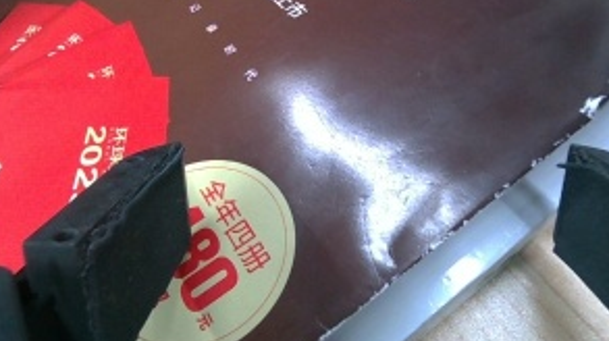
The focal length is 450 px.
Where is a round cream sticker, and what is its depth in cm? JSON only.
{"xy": [219, 298], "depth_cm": 9.2}
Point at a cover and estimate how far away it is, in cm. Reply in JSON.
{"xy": [387, 30], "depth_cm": 12.3}
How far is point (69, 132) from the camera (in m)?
0.123
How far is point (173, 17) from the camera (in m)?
0.143
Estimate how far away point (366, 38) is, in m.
0.123
